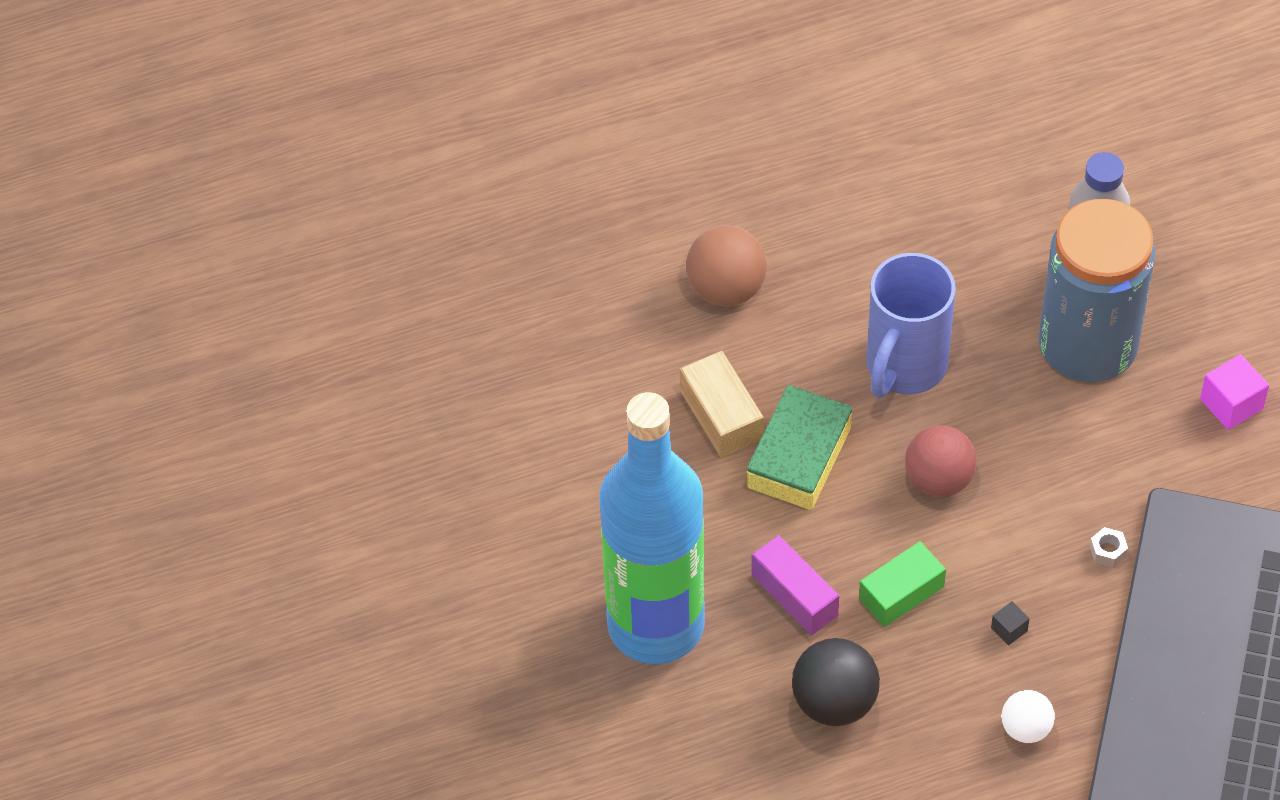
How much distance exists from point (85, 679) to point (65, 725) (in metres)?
0.042

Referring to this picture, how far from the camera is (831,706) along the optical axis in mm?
2529

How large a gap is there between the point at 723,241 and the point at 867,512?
255 mm

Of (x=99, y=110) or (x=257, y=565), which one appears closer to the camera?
(x=257, y=565)

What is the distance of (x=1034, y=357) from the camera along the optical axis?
275.7cm

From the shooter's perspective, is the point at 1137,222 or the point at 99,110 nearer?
the point at 1137,222

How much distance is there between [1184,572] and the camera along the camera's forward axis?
262.8cm

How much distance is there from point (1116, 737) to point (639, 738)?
0.362 m

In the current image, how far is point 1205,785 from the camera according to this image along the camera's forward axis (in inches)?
99.47

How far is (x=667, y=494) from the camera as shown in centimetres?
243.4

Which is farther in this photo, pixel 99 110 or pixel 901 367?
pixel 99 110

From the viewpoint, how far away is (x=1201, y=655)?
258.8cm

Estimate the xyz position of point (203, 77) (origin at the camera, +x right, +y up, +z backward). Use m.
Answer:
(-0.381, 0.281, -2.938)

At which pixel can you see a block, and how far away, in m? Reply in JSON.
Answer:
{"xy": [795, 585], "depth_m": 2.605}

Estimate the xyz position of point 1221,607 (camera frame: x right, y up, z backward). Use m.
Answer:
(0.450, -0.161, -2.610)

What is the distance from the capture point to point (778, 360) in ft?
9.058

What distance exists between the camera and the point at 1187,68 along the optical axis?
291.9 cm

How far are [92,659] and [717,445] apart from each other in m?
0.522
